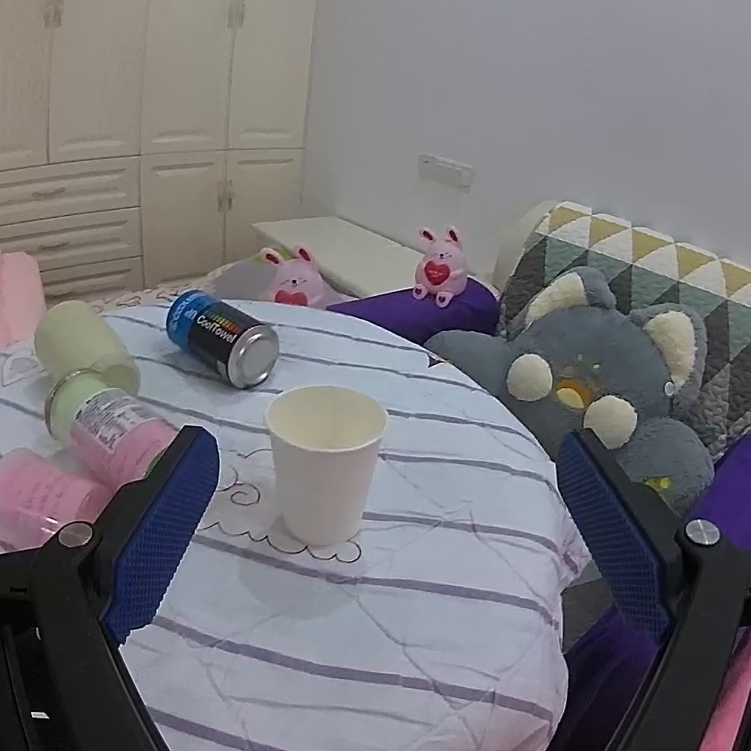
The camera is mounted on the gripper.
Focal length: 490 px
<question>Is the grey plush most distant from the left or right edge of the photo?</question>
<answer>left</answer>
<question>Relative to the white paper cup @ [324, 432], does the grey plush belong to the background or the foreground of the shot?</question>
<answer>the background</answer>
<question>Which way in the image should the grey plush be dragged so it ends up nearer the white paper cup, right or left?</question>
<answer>left</answer>
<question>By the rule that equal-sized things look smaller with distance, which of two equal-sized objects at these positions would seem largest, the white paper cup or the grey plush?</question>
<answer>the white paper cup</answer>
